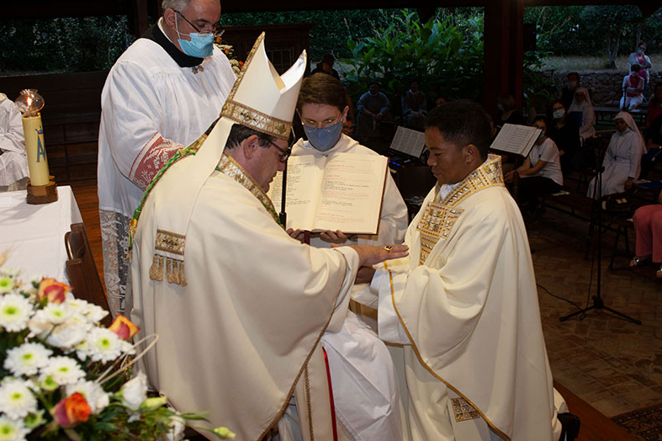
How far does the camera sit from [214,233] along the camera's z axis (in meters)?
1.98

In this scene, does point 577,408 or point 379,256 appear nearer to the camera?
point 379,256

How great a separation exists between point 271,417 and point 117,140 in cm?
132

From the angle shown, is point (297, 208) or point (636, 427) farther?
point (636, 427)

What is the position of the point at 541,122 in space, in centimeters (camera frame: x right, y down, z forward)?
(244, -114, 762)

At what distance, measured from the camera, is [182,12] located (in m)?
2.83

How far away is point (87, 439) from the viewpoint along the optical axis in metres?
1.01

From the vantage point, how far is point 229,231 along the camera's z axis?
6.51 ft

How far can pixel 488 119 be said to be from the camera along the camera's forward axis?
8.31ft

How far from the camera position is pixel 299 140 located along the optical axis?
3.28m

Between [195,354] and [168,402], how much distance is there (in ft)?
0.59

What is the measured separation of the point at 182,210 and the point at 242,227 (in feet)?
0.65

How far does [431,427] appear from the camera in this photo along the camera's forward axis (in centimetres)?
254

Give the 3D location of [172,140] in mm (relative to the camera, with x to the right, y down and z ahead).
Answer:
(-703, -358, 2973)

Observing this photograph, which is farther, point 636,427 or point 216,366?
point 636,427

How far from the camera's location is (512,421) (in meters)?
2.52

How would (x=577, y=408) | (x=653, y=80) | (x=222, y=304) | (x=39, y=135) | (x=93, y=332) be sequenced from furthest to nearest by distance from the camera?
(x=653, y=80) → (x=577, y=408) → (x=39, y=135) → (x=222, y=304) → (x=93, y=332)

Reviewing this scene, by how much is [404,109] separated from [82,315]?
39.6ft

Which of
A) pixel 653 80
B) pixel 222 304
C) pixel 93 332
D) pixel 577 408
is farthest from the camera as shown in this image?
pixel 653 80

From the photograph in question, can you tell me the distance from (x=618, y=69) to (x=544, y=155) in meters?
14.8

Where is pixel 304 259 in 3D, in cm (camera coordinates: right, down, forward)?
(-8, 12, 206)

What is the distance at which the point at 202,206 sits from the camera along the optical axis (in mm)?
2009

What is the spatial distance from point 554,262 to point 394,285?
4497 mm
